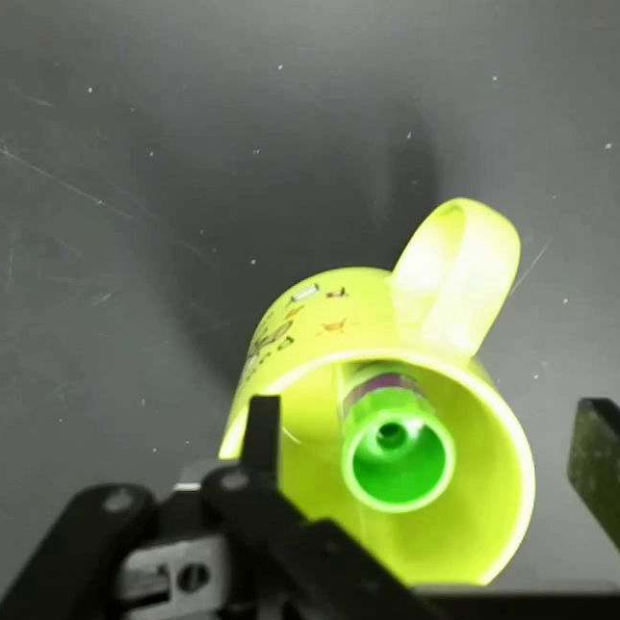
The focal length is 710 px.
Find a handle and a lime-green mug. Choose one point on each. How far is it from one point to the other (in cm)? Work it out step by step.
Handle: pixel (455, 271), depth ≈ 18.7 cm
Lime-green mug: pixel (361, 319), depth ≈ 20.0 cm
Offset across the image ≈ 2.7 cm
Depth offset = 20.0 - 18.7 = 1.3 cm
Total distance = √(offset across the image² + depth offset²) = √(2.7² + 1.3²) = 3.0 cm
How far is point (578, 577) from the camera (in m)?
0.31
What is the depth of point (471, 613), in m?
0.09
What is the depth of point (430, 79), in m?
0.24
